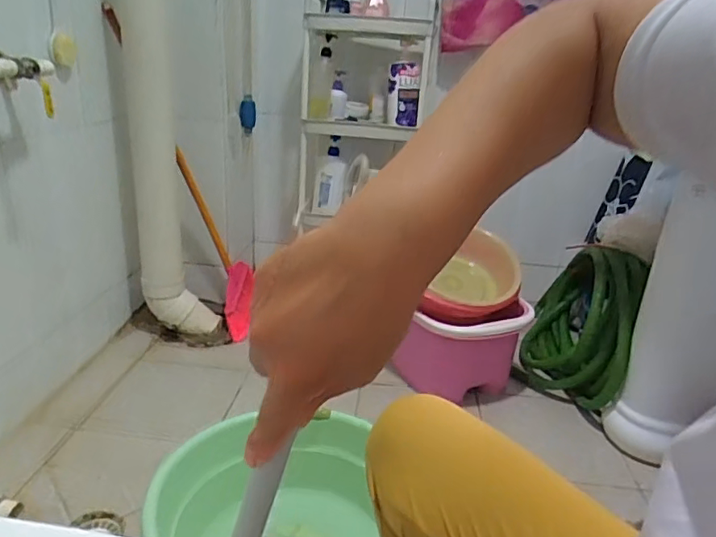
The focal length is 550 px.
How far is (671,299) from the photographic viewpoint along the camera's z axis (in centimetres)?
112.7

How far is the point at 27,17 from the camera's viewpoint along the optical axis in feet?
3.46

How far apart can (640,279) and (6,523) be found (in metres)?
1.27

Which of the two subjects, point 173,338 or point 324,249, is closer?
point 324,249

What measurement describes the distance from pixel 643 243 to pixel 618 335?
0.32 m

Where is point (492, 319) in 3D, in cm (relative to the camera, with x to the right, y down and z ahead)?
(31.7, 12.1, 130.5)

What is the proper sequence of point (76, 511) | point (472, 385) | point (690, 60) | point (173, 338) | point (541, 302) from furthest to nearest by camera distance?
point (541, 302), point (173, 338), point (472, 385), point (76, 511), point (690, 60)

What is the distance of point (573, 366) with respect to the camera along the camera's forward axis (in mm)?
1327

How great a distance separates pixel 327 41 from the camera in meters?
1.51

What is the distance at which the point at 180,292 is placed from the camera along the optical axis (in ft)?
5.00

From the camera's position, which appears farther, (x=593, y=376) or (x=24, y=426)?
(x=593, y=376)

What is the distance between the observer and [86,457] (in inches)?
43.99

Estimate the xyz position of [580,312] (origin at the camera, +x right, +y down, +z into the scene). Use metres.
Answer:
(0.661, 0.131, 1.641)

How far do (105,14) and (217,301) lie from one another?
2.683 ft

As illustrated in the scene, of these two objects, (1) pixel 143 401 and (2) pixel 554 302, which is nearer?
(1) pixel 143 401

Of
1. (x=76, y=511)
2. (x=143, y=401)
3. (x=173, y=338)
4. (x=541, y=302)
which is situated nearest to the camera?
(x=76, y=511)

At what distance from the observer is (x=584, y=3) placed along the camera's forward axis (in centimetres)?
34.2

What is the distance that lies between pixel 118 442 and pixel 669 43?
47.19 inches

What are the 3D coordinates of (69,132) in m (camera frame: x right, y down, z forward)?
(-0.641, -0.302, 1.228)

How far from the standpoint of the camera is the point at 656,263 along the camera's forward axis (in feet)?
3.64

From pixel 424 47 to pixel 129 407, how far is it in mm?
1237

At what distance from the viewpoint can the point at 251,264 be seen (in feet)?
5.95

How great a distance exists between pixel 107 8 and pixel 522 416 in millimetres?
1391
